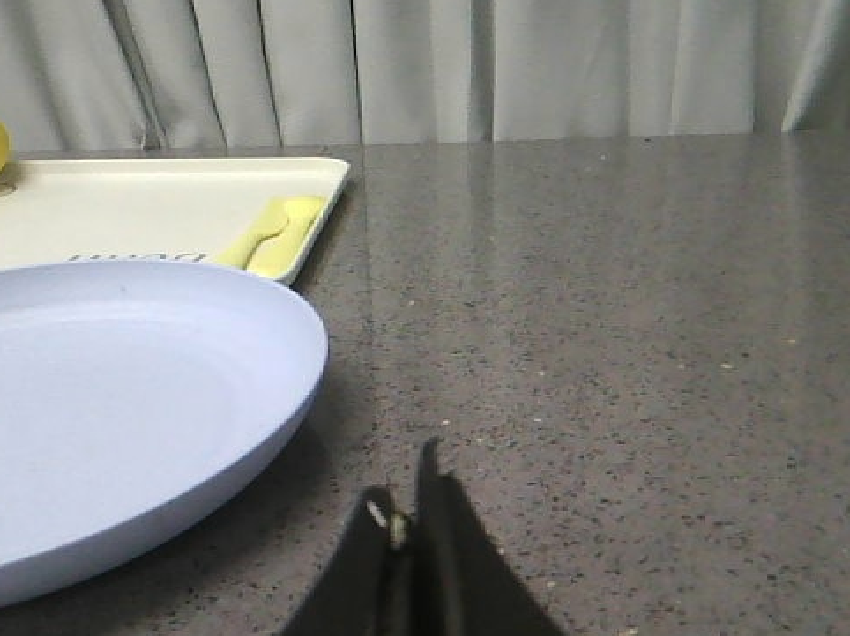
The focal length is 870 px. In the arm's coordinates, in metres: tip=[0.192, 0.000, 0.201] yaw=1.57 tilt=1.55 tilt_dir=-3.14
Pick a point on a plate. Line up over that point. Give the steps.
Plate: at (41, 420)
Going straight down, the gripper lands: below the picture
Error right in the picture ≈ -0.147 m
Error up in the picture ≈ 0.198 m
Picture right, in the arm's axes = (cos(yaw), sin(yaw)) = (cos(1.57), sin(1.57)) = (0.001, 1.000)
Picture up, in the arm's axes = (-sin(yaw), cos(yaw)) = (-1.000, 0.001)
Move = error right × picture right + error up × picture up = -0.147 × (0.001, 1.000) + 0.198 × (-1.000, 0.001) = (-0.198, -0.147) m
New position = tip + move = (0.192, 0.000) + (-0.198, -0.147) = (-0.006, -0.147) m
Length of the move = √((-0.198)² + (-0.147)²) = 0.247 m
Lined up before moving (within 0.02 m)? 0.247 ≥ 0.02, so no
